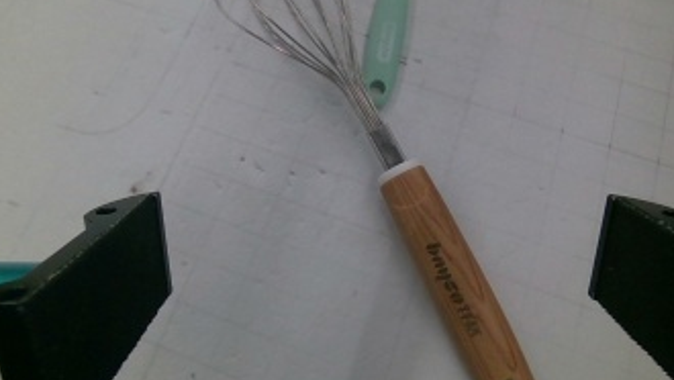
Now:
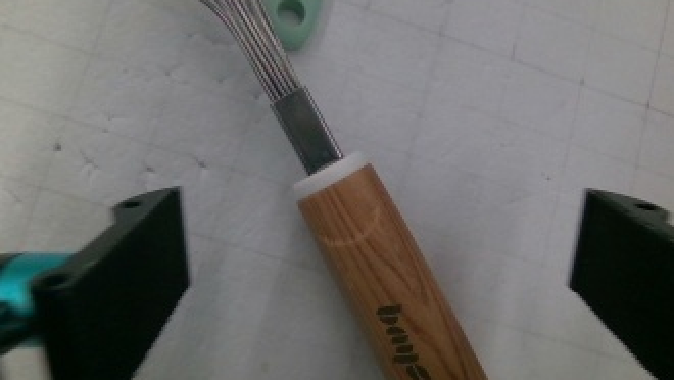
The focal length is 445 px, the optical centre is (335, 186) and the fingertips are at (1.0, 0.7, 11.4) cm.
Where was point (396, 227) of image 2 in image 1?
[438, 199]
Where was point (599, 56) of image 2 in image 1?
[574, 115]
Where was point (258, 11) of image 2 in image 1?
[359, 83]
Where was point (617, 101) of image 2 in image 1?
[588, 143]
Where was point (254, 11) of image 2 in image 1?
[357, 83]
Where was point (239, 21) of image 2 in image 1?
[349, 91]
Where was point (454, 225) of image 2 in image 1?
[478, 215]
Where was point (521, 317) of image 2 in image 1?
[525, 277]
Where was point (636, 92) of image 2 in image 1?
[601, 138]
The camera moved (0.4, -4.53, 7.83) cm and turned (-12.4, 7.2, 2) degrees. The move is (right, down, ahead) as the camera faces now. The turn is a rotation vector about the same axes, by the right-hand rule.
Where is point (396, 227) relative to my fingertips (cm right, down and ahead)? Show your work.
In image 1: (438, 199)
Lens distortion: small
Without the rotation = (438, 199) rotated by (12.4, -7.2, -2) degrees = (380, 100)
Disparity in y = 100 - 227 = -127 px
Pixels from centre = 100 - 186 = -86 px
Depth = (focal length * move down - pixels from centre * move ahead) / disparity = (445 * (-4.53) - (-86) * 7.83) / (-127) = (-2015.85 - (-673.38)) / (-127) = -1342.47 / (-127) = 10.6 cm
Right of the camera = (x - centre x) * depth / focal length = (396 - 335) * 10.6 / 445 = 1.5 cm
Down from the camera = (y - centre y) * depth / focal length = (227 - 186) * 10.6 / 445 = 1.0 cm
From the fingertips = (right, down, depth) - fingertips = (1.5, 1.0, 10.6) - (1.0, 0.7, 11.4) = (0.5, 0.3, -0.8) cm
Is that point where the fingertips would close? yes
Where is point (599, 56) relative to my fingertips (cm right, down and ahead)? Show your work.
In image 1: (574, 115)
Lens distortion: small
Without the rotation = (574, 115) rotated by (12.4, -7.2, -2) degrees = (514, 11)
Disparity in x = 514 - 599 = -85 px
Pixels from centre = 514 - 335 = 179 px
Depth = (focal length * move right - pixels from centre * move ahead) / disparity = (445 * 0.4 - 179 * 7.83) / (-85) = (178 - 1401.57) / (-85) = -1223.57 / (-85) = 14.4 cm
Right of the camera = (x - centre x) * depth / focal length = (599 - 335) * 14.4 / 445 = 8.5 cm
Down from the camera = (y - centre y) * depth / focal length = (56 - 186) * 14.4 / 445 = -4.2 cm
From the fingertips = (right, down, depth) - fingertips = (8.5, -4.2, 14.4) - (1.0, 0.7, 11.4) = (7.5, -4.9, 3.0) cm
Is that point where the fingertips would close? no
